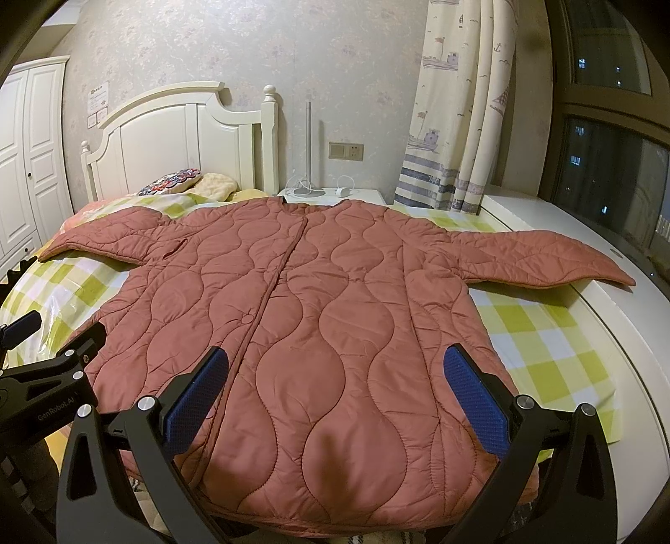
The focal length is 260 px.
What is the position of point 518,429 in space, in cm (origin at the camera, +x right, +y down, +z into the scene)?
(5.3, 4.5, 5.2)

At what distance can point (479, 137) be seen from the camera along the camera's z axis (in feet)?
1.800

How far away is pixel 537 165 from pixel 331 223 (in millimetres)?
887

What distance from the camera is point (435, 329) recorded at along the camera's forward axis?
0.847ft

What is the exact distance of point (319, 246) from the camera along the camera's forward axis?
0.413 m

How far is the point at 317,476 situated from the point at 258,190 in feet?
4.301

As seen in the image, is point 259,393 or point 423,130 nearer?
point 259,393

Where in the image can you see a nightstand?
(332,197)

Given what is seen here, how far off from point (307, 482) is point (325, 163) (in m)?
1.337

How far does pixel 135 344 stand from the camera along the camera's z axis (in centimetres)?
22.4

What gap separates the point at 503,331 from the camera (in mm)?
284

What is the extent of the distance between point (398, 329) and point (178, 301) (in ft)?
0.886

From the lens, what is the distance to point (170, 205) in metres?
0.567

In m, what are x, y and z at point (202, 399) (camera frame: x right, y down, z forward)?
(-0.051, 0.046, 0.080)

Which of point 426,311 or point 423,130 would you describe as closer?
point 426,311

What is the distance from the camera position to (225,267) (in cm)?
35.2

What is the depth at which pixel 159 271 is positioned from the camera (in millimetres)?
335

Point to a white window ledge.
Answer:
[617,314]

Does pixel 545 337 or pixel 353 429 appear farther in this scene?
pixel 545 337
